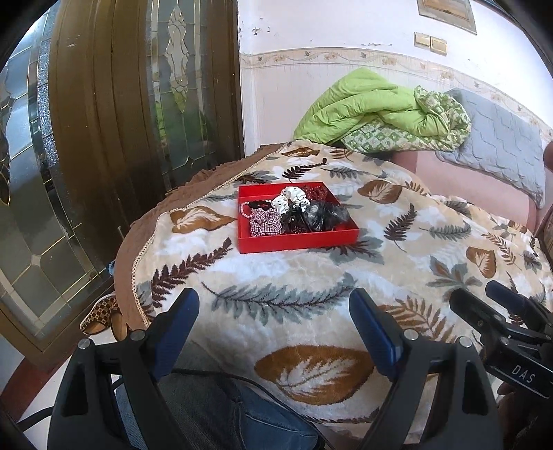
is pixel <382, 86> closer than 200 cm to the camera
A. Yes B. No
A
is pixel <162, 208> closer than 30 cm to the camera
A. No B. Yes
A
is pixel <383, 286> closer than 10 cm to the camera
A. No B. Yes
A
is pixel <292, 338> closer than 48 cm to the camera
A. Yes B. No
A
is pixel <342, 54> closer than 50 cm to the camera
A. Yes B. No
B
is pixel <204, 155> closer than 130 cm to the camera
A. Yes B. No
A
